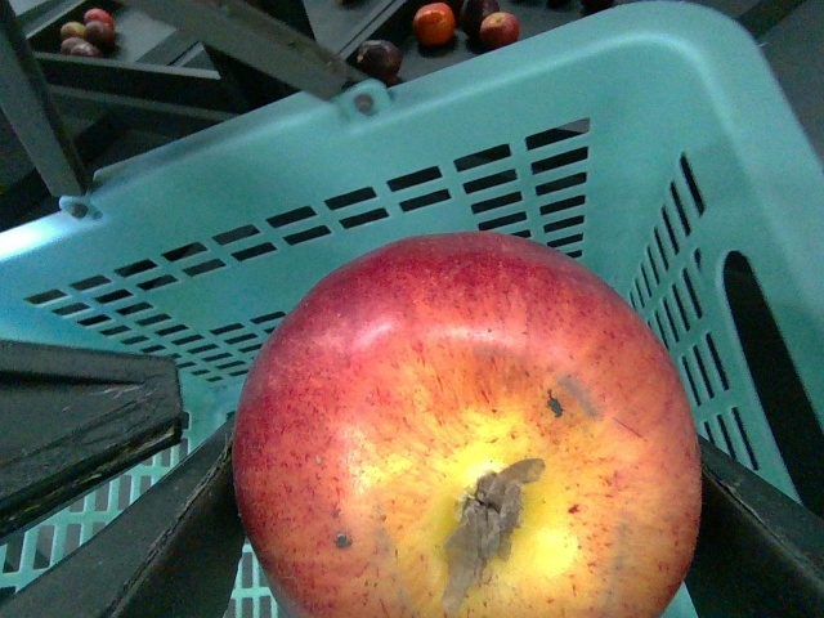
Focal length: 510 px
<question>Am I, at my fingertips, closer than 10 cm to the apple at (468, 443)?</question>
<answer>yes</answer>
